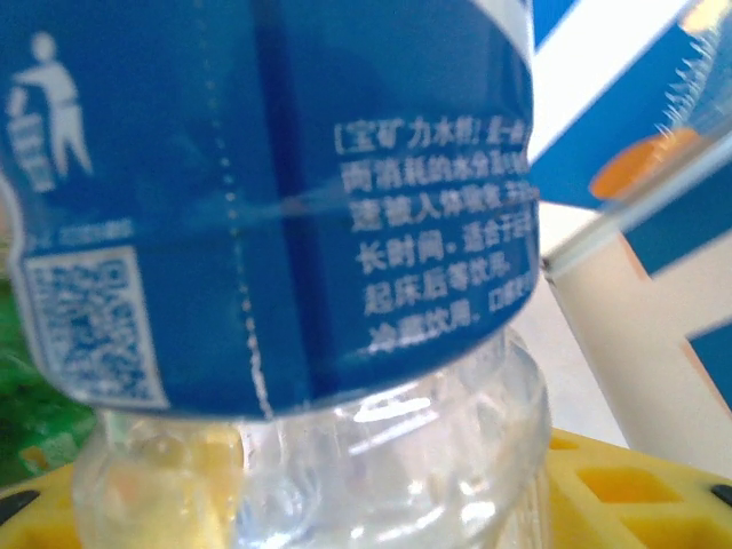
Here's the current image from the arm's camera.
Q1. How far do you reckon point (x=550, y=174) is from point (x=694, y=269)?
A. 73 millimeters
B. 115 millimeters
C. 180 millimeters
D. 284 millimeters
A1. D

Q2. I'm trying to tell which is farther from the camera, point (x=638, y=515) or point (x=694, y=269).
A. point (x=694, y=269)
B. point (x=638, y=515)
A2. A

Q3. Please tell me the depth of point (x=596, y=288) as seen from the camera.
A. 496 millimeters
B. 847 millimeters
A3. B

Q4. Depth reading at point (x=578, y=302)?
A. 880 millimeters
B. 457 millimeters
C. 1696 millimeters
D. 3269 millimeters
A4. A

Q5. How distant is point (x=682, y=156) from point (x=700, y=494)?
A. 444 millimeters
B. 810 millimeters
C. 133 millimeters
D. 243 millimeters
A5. B

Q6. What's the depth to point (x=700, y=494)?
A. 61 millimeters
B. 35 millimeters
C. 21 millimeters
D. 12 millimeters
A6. A

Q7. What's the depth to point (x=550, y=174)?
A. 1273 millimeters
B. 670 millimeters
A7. B

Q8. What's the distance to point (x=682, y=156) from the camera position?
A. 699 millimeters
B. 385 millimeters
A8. A

